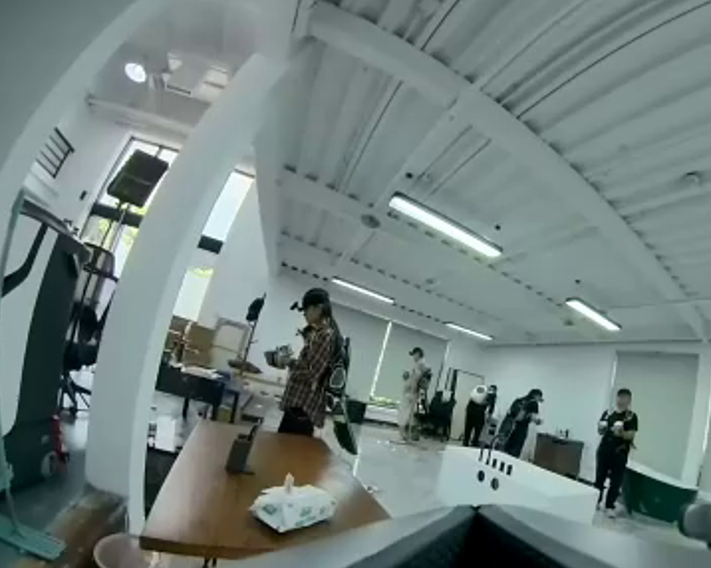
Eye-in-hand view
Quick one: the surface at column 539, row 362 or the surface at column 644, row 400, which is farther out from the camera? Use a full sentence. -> Comparing the surface at column 539, row 362 and the surface at column 644, row 400, the more distant object is the surface at column 539, row 362.
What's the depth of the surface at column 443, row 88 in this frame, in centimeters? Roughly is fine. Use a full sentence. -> The camera sees the surface at column 443, row 88 at a depth of 158 cm.
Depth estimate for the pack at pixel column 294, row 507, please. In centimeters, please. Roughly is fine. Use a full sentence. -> Judging by eye, the pack at pixel column 294, row 507 is 57 cm from the camera.
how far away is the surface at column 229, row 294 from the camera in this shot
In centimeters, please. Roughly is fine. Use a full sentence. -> Looking through the camera, the surface at column 229, row 294 is about 628 cm away.
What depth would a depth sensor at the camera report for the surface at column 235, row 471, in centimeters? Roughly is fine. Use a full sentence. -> The distance between the lens and the surface at column 235, row 471 is 82 cm.
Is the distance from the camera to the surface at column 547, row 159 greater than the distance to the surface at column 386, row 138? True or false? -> False
